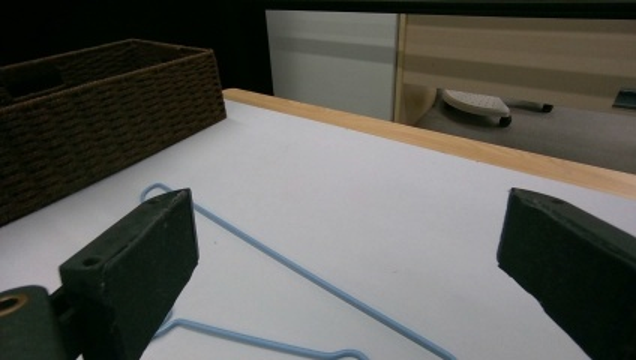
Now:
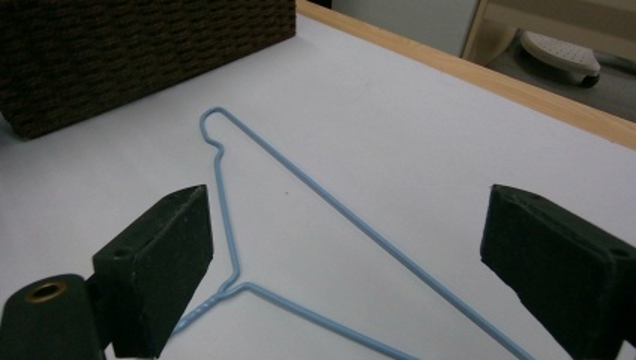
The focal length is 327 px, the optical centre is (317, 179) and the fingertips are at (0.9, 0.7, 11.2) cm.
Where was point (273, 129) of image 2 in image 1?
[205, 194]
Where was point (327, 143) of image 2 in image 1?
[252, 198]
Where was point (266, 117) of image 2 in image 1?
[199, 185]
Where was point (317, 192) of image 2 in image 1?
[242, 238]
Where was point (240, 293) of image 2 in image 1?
[173, 329]
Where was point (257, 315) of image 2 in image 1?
[190, 346]
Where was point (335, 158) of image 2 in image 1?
[258, 209]
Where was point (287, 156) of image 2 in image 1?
[216, 213]
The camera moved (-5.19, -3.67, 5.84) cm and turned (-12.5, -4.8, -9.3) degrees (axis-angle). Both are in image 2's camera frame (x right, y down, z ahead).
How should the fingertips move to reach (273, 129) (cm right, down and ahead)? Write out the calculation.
Same point in image 1: (205, 194)
Lens distortion: small
With the camera's turn undone = (205, 194) rotated by (12.5, 4.8, 9.3) degrees = (238, 107)
Disparity in x = 238 − 273 = -35 px
Pixels from centre = 238 − 317 = -79 px
Depth = (focal length × move right − pixels from centre × move ahead) / disparity = (327 × (-5.19) − (-79) × 5.84) / (-35) = (-1697.13 − (-461.36)) / (-35) = -1235.77 / (-35) = 35.3 cm
Right of the camera = (x − centre x) × depth / focal length = (273 − 317) × 35.3 / 327 = -4.7 cm
Down from the camera = (y − centre y) × depth / focal length = (129 − 179) × 35.3 / 327 = -5.4 cm
Offset = (right, down, depth) − fingertips = (-4.7, -5.4, 35.3) − (0.9, 0.7, 11.2) = (-5.6, -6.1, 24.1) cm
Between the fingers? no
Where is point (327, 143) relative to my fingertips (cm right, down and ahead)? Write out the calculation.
Same point in image 1: (252, 198)
Lens distortion: small
With the camera's turn undone = (252, 198) rotated by (12.5, 4.8, 9.3) degrees = (283, 118)
Disparity in x = 283 − 327 = -44 px
Pixels from centre = 283 − 317 = -34 px
Depth = (focal length × move right − pixels from centre × move ahead) / disparity = (327 × (-5.19) − (-34) × 5.84) / (-44) = (-1697.13 − (-198.56)) / (-44) = -1498.57 / (-44) = 34.1 cm
Right of the camera = (x − centre x) × depth / focal length = (327 − 317) × 34.1 / 327 = 1.0 cm
Down from the camera = (y − centre y) × depth / focal length = (143 − 179) × 34.1 / 327 = -3.8 cm
Offset = (right, down, depth) − fingertips = (1.0, -3.8, 34.1) − (0.9, 0.7, 11.2) = (0.1, -4.5, 22.9) cm
Between the fingers? no
